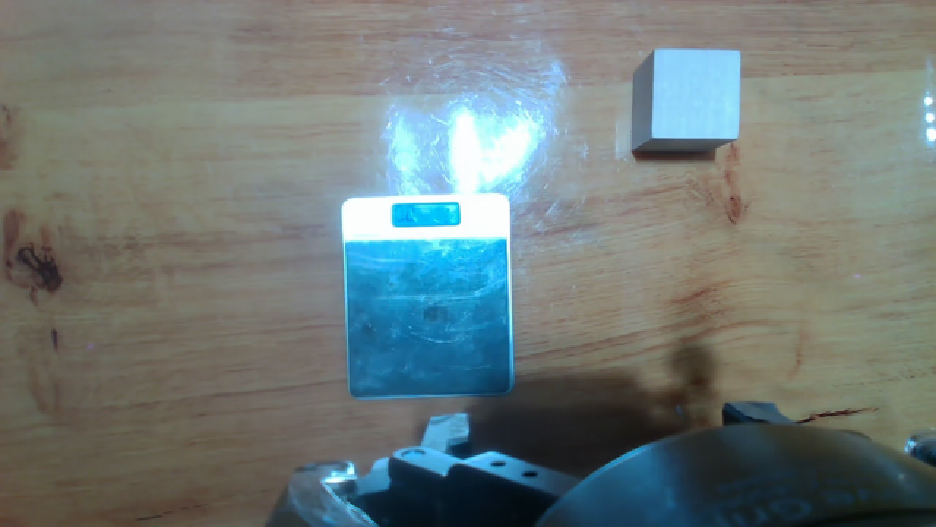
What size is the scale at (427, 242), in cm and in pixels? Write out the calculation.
Actual span ≈ 12.5 cm
Edge pixels: (425, 197), (431, 396)
Span in the image = sqrt((431 - 425)^2 + (396 - 197)^2) = 199 px
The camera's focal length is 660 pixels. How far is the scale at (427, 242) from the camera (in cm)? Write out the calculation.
Depth = focal length * actual span / span in the image = 660 * 12.5 / 199 = 41.5 cm
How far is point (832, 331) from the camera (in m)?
0.426
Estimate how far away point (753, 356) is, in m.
0.426
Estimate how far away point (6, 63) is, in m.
0.422
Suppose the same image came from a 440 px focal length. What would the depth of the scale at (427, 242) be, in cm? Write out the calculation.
Depth = focal length * actual span / span in the image = 440 * 12.5 / 199 = 27.6 cm
